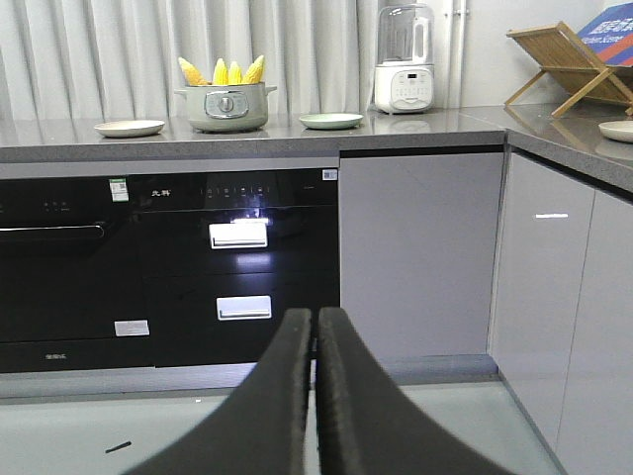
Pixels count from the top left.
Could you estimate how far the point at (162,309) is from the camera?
59 in, roughly.

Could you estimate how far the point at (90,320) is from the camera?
58 in, roughly.

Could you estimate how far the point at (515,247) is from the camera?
52 in, roughly.

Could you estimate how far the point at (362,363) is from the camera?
4 in, roughly.

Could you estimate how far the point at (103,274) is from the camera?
57 in, roughly.

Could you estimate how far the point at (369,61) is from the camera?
73 in, roughly.

